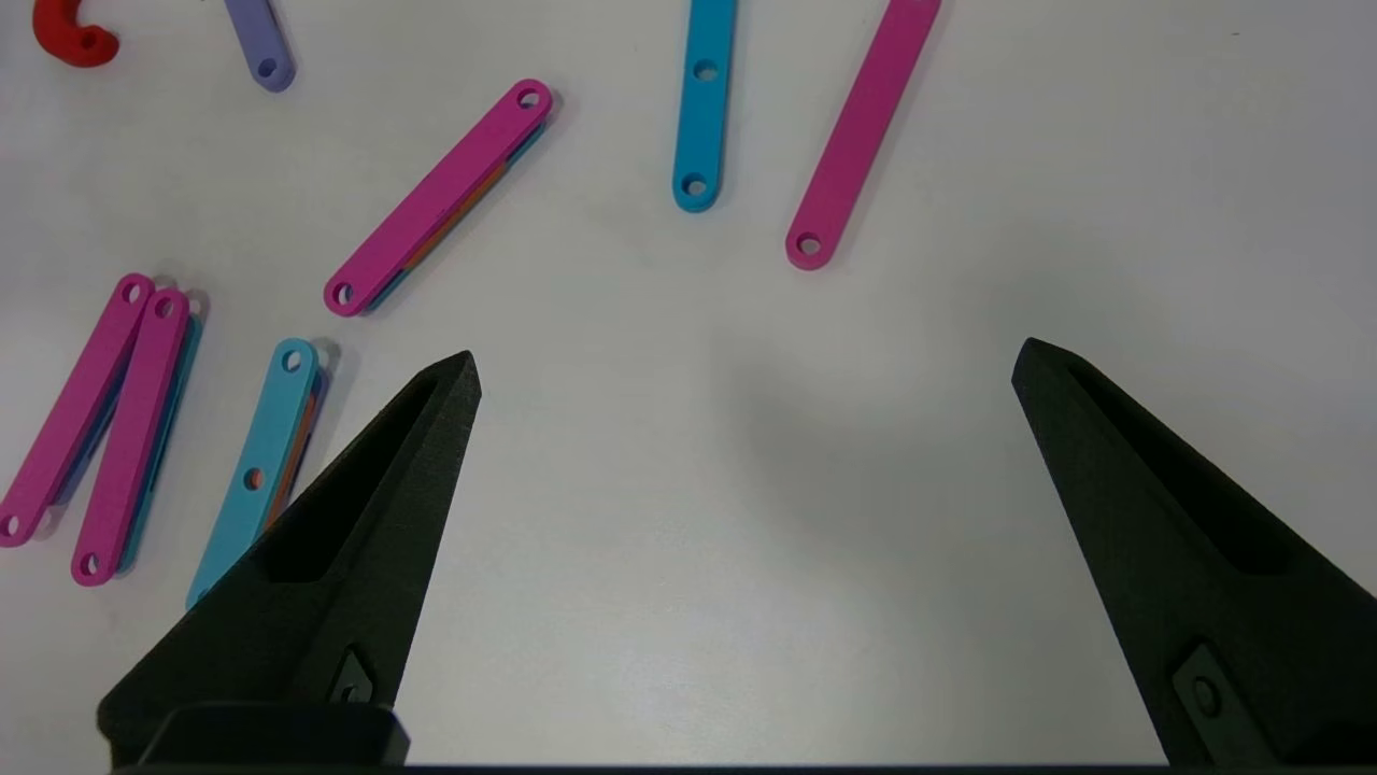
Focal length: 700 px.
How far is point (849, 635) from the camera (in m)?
0.238
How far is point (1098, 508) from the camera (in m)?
0.098
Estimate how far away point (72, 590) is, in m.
0.300
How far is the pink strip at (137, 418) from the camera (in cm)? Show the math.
Physical span ≈ 12.8 cm
Edge pixels: (90, 585), (175, 290)
Span in pixels = √((175 - 90)² + (585 - 290)²) = 307 px
Depth = focal length × physical span / span in pixels = 700 × 12.8 / 307 = 29.2 cm
